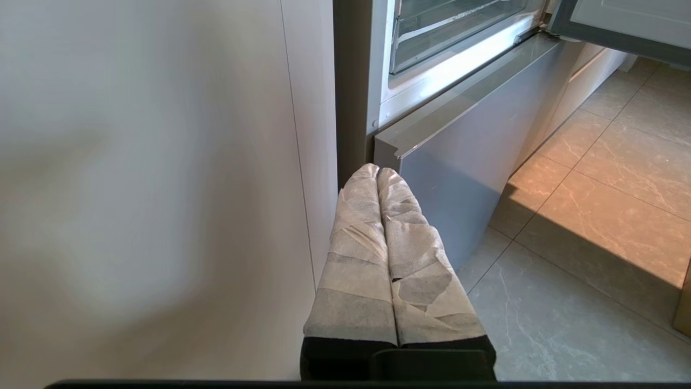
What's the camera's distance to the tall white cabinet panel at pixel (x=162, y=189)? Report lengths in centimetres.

32.3cm.

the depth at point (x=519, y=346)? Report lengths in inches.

42.1in.

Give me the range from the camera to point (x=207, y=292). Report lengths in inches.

17.5in.

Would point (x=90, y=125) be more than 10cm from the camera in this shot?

Yes.

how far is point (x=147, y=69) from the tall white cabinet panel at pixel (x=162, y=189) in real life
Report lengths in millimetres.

109mm.

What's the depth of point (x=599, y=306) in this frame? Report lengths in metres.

1.160m.

